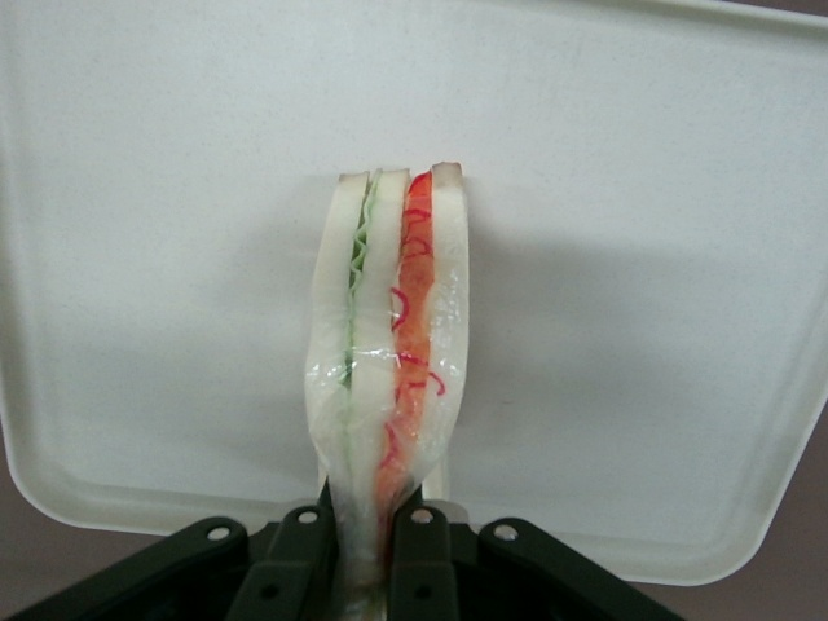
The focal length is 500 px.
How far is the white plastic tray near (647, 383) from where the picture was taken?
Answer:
Roughly 23.8 cm.
